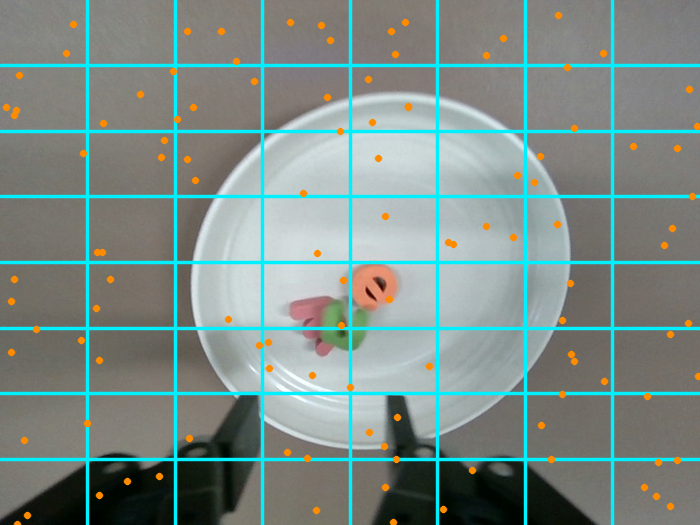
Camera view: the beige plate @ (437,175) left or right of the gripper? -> Right.
